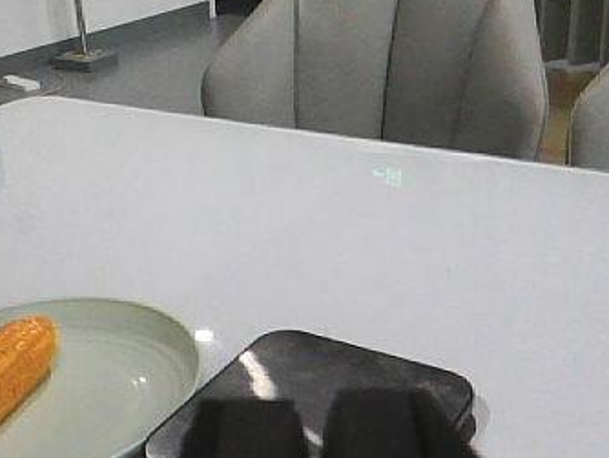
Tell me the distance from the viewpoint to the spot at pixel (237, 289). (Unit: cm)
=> 68.1 cm.
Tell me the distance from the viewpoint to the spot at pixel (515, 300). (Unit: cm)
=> 65.1 cm.
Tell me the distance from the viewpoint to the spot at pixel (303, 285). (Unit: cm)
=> 68.3 cm.
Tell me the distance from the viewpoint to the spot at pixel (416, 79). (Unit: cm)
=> 125.1 cm.
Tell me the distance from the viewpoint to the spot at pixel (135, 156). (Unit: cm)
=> 97.2 cm.
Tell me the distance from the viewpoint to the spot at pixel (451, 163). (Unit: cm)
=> 91.6 cm.
